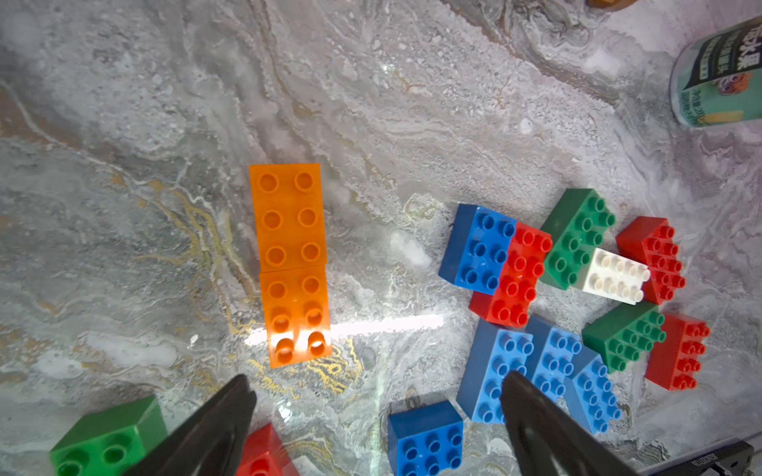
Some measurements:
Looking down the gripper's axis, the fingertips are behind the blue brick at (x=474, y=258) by 8cm.
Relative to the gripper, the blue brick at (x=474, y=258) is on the right.
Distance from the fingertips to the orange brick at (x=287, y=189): 9cm.
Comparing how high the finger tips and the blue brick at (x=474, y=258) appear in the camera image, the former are lower.
